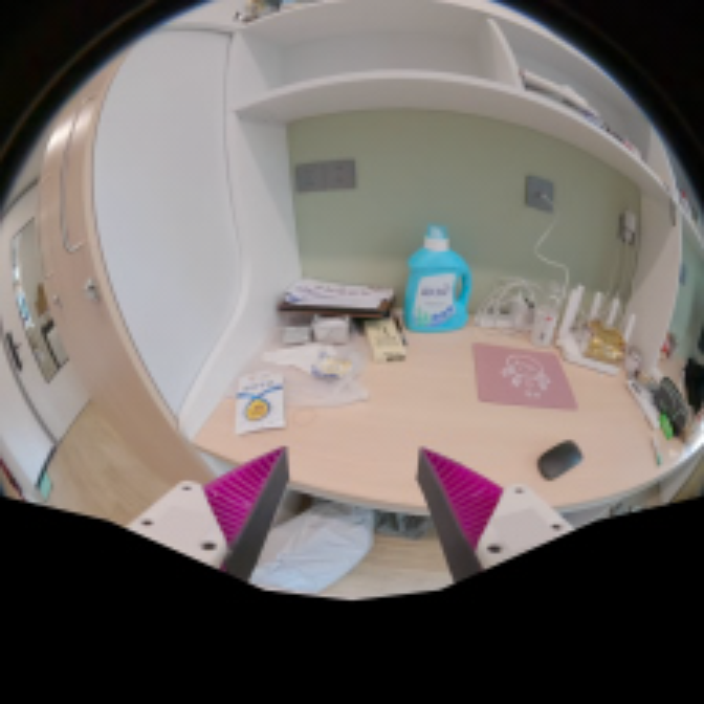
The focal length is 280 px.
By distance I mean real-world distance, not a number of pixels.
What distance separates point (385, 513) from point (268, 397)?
0.79 meters

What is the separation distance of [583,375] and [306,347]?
0.74 meters

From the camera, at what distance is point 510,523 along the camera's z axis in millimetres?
71

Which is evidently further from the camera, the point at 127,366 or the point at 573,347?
the point at 573,347

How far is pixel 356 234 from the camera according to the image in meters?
0.74

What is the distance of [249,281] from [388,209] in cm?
41.2

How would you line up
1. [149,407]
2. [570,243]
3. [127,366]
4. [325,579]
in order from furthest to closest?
[325,579]
[570,243]
[149,407]
[127,366]

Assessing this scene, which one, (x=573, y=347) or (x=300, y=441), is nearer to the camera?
(x=300, y=441)

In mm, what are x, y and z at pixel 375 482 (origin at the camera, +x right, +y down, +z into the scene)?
(35, 202, 389)

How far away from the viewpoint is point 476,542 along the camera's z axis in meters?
0.07

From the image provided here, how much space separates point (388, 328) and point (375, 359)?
0.11m

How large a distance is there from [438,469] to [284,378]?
19.20 inches

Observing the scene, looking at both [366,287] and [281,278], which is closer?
[281,278]

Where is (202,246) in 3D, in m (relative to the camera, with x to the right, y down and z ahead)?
(-0.293, -0.204, 0.453)

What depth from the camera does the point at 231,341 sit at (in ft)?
1.85

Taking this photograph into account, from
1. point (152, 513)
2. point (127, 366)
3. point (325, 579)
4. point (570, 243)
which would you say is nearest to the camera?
point (152, 513)

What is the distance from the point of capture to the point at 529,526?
65mm

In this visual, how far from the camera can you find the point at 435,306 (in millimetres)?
667

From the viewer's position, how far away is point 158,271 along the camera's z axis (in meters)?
0.36

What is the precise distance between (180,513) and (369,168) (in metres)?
0.78

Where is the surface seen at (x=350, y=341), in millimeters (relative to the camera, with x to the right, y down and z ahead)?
(-5, -25, 686)

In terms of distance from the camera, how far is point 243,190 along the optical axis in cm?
50.9

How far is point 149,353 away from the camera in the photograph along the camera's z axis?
1.218 ft
